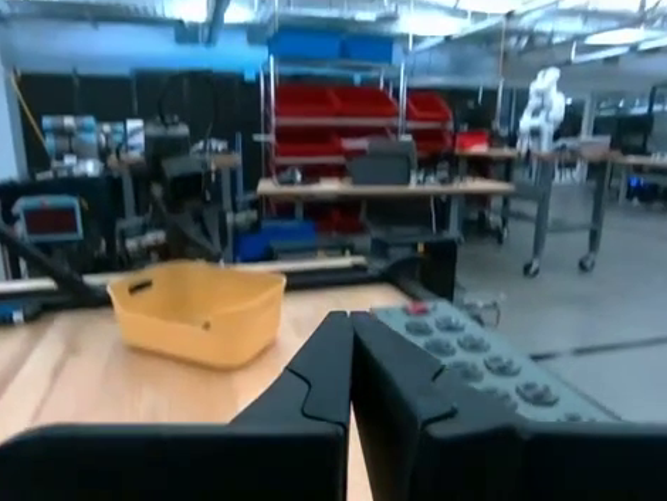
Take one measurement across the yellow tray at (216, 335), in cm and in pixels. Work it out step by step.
True size: about 20.8 cm
Edge pixels: (112, 299), (278, 326)
Size in the image = sqrt((278 - 112)^2 + (326 - 299)^2) = 168 px
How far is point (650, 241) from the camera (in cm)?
452.9
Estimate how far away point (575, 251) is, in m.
4.166
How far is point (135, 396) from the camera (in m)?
0.465
